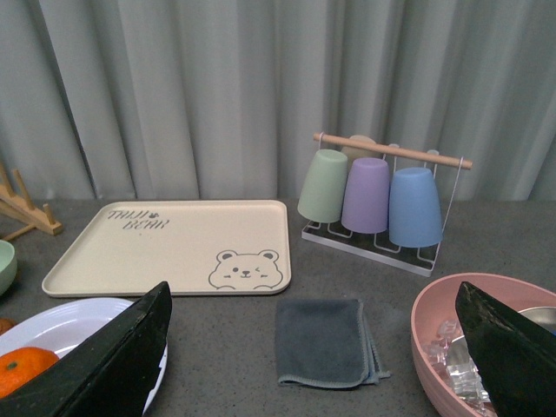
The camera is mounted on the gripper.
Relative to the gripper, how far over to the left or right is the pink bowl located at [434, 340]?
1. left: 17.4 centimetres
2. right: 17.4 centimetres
2
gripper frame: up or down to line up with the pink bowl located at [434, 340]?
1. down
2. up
1
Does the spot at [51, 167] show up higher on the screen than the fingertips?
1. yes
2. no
1
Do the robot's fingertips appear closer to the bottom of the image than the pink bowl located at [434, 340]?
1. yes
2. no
2
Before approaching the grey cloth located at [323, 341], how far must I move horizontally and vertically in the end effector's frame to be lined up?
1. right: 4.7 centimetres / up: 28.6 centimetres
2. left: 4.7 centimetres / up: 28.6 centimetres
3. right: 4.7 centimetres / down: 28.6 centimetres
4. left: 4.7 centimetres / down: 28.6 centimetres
3
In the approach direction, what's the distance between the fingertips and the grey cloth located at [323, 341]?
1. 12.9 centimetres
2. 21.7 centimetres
2
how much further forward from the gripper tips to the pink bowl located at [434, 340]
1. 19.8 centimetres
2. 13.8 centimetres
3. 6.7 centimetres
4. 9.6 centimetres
1
